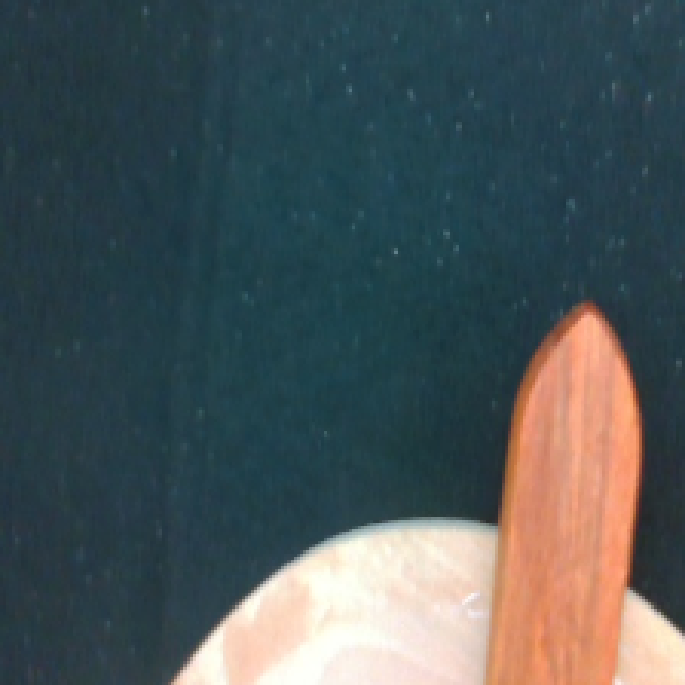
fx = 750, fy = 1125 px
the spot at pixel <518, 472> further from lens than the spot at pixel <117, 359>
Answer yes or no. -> no
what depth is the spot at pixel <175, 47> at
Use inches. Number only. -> 5.3
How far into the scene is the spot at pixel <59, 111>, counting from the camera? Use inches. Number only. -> 5.4
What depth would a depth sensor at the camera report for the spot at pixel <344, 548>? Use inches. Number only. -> 4.7
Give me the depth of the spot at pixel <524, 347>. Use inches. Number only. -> 4.9
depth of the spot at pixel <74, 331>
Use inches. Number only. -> 5.3
